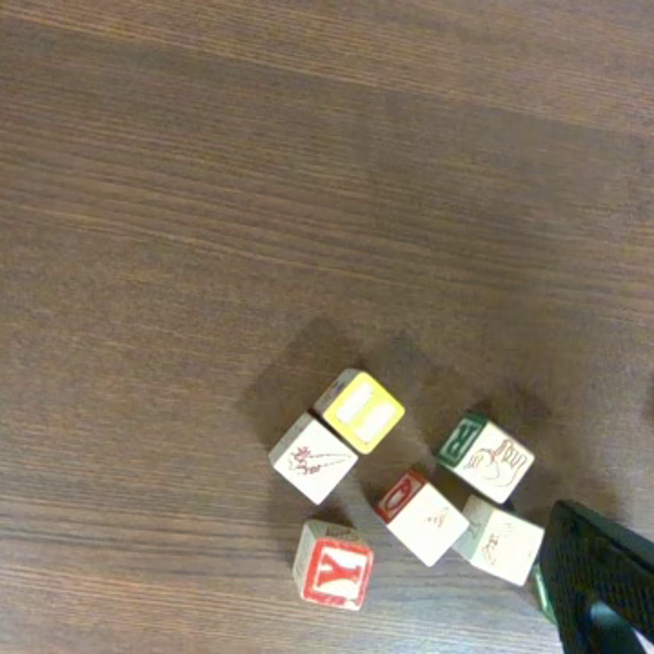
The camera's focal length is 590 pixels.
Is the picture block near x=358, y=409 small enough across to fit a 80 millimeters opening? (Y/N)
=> Y
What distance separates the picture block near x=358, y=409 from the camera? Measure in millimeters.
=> 285 millimeters
